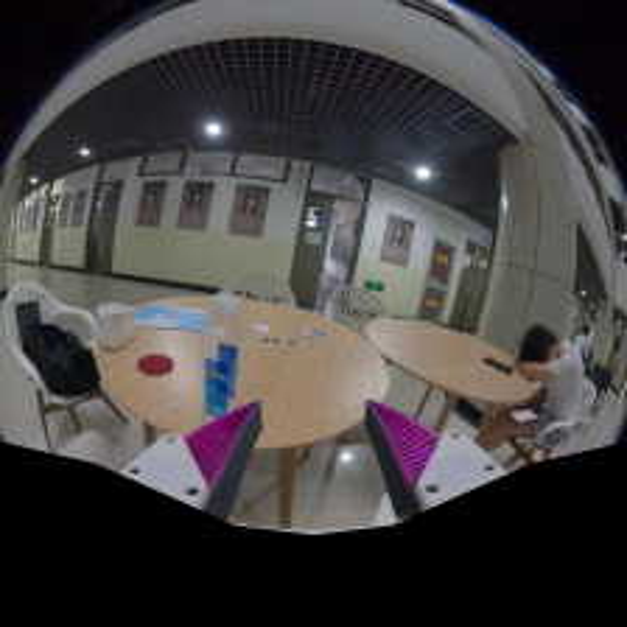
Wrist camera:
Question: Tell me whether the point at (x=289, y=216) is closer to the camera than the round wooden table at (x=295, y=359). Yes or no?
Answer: No

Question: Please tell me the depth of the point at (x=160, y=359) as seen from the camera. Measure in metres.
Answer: 0.48 m

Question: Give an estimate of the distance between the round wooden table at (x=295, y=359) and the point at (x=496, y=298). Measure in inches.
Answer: 78 in

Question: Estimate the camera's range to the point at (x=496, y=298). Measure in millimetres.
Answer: 1707 mm

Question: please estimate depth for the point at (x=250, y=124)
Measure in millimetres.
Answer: 2452 mm

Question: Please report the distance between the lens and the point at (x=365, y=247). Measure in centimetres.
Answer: 427 cm

